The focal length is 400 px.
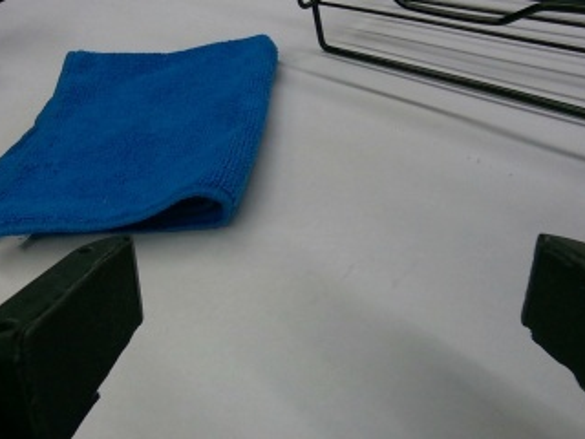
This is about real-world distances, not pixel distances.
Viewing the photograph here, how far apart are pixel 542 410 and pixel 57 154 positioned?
0.26m

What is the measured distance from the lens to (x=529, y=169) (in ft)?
0.57

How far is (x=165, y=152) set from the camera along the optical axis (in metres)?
0.22

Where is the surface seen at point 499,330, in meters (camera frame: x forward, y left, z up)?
(0.134, -0.071, -0.038)

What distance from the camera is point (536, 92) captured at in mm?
203

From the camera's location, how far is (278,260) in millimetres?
171

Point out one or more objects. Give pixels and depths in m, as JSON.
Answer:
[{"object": "cloth", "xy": [136, 138], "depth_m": 0.231}]

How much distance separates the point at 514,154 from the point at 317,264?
0.10 m

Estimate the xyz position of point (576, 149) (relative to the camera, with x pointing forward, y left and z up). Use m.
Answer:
(0.175, -0.127, 0.031)

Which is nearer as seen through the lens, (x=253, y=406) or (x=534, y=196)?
(x=253, y=406)

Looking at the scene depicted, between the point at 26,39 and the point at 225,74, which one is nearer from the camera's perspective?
the point at 225,74

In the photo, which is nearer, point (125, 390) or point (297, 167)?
point (125, 390)

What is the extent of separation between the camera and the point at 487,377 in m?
0.13

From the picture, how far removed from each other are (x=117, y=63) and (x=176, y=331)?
0.21 meters

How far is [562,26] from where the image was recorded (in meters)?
0.23

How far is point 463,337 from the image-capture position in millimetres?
135

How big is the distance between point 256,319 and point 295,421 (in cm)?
4.1

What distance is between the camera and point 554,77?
0.21m
